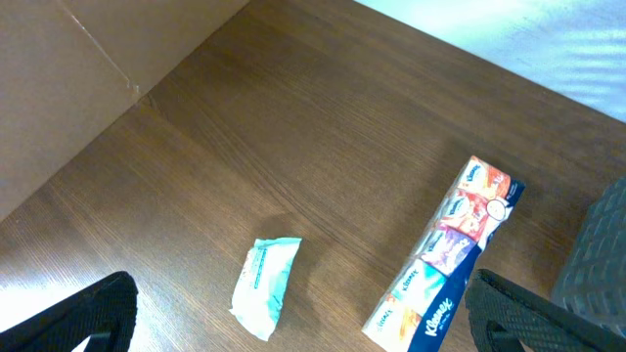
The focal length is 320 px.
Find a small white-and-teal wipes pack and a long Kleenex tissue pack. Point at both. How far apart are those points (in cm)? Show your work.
Small white-and-teal wipes pack: at (261, 284), depth ~ 38.8 cm
Long Kleenex tissue pack: at (407, 324), depth ~ 34.7 cm
Gap in the image plane ~ 16.9 cm
Depth gap = 38.8 - 34.7 = 4.1 cm
Distance = sqrt(gap in the image plane**2 + depth gap**2) = sqrt(16.9**2 + 4.1**2) = 17.4 cm
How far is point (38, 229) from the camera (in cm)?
48.9
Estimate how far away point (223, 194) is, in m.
0.489
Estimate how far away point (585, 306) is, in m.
0.309
